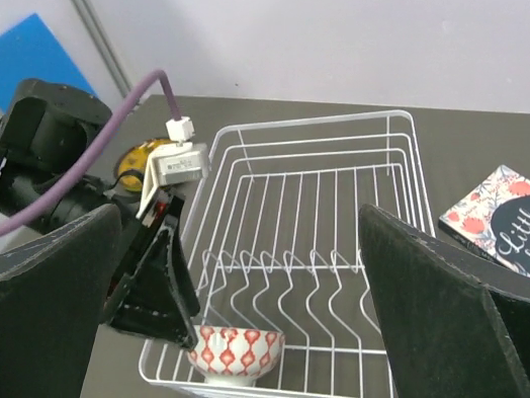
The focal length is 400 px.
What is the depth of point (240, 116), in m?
0.892
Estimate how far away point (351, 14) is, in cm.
69.9
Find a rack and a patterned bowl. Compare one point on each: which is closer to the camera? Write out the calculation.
Rack: at (270, 236), depth ≈ 62.6 cm
Patterned bowl: at (232, 356), depth ≈ 38.6 cm
Comparison: 38.6 < 62.6
Answer: patterned bowl
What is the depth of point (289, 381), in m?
0.463
